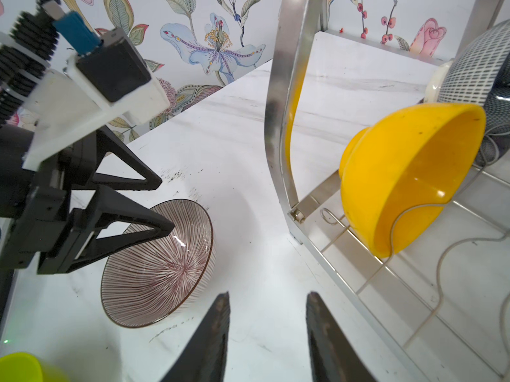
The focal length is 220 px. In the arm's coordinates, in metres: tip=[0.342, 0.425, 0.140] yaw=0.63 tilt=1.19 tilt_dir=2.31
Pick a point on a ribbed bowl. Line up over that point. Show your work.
Ribbed bowl: pixel (155, 275)
Going straight down, the gripper lands at: (298, 341)
Error right in the image ≈ -0.150 m
Error up in the image ≈ 0.060 m
Image right, in the arm's axes = (cos(yaw), sin(yaw)) = (cos(0.63), sin(0.63)) = (0.808, 0.589)
Image up, in the arm's axes = (-sin(yaw), cos(yaw)) = (-0.589, 0.808)
Move = error right × image right + error up × image up = -0.150 × (0.808, 0.589) + 0.060 × (-0.589, 0.808) = (-0.157, -0.040) m
Target = tip + move = (0.342, 0.425) + (-0.157, -0.040) = (0.185, 0.385) m
Distance to move = √((-0.157)² + (-0.040)²) = 0.162 m
Lined up before the move (within 0.02 m)? 0.162 ≥ 0.02, so no
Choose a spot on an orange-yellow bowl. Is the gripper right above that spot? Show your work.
Orange-yellow bowl: pixel (405, 163)
Going straight down, the gripper lands at: (298, 341)
Error right in the image ≈ 0.080 m
Error up in the image ≈ 0.058 m
Image right, in the arm's axes = (cos(yaw), sin(yaw)) = (cos(0.63), sin(0.63)) = (0.808, 0.589)
Image up, in the arm's axes = (-sin(yaw), cos(yaw)) = (-0.589, 0.808)
Move = error right × image right + error up × image up = 0.080 × (0.808, 0.589) + 0.058 × (-0.589, 0.808) = (0.030, 0.094) m
Target = tip + move = (0.342, 0.425) + (0.030, 0.094) = (0.372, 0.519) m
Distance to move = √(0.030² + 0.094²) = 0.099 m
Lined up (within 0.02 m)? 0.099 ≥ 0.02, so no
